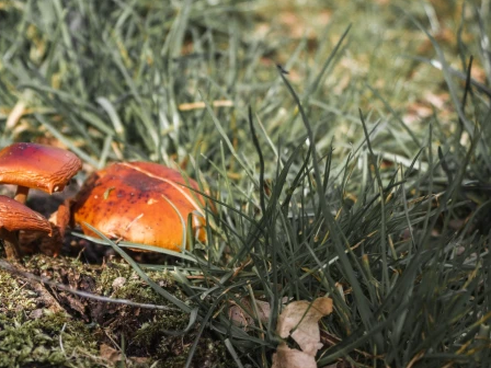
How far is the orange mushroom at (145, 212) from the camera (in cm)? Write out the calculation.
Edges: (70, 201), (204, 223)
True size ≈ 5.9 cm
Apparent size = √((204 − 70)² + (223 − 201)²) = 136 px
Focal length ≈ 1750 px
Distance from the camera = focal length × true size ÷ apparent size = 1750 × 5.9 ÷ 136 = 75.9 cm
